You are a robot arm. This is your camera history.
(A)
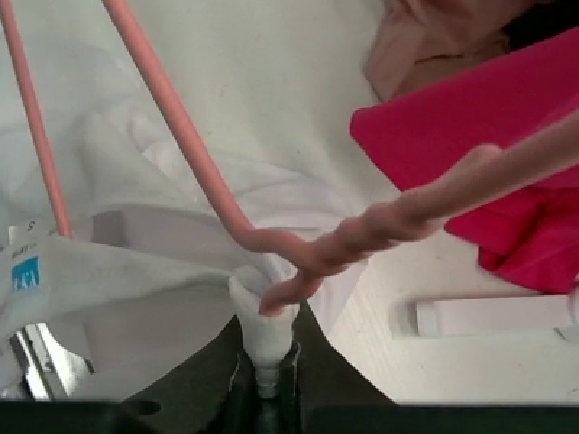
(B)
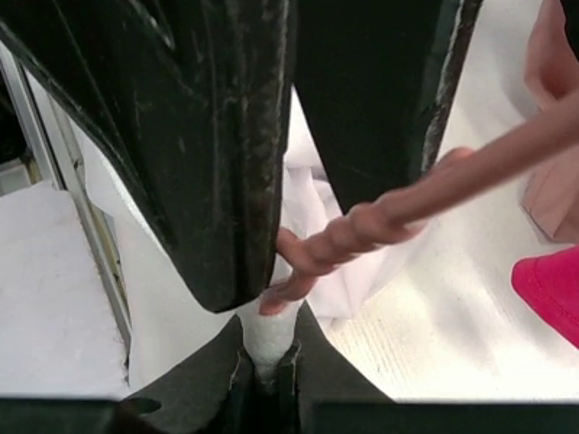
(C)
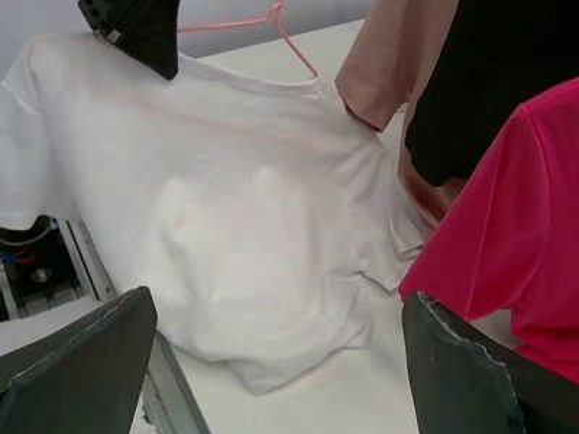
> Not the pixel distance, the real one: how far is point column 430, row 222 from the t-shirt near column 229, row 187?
The distance is about 9.2 in.
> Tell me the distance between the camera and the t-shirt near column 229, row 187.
I'd say 24.2 in.
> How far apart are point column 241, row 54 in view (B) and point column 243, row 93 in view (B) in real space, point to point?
It comes to 0.2 in.
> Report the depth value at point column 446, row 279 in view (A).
Roughly 19.0 in from the viewpoint.
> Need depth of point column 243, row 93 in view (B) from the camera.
Maybe 2.5 in.
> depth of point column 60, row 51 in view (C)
It's roughly 18.5 in from the lens.
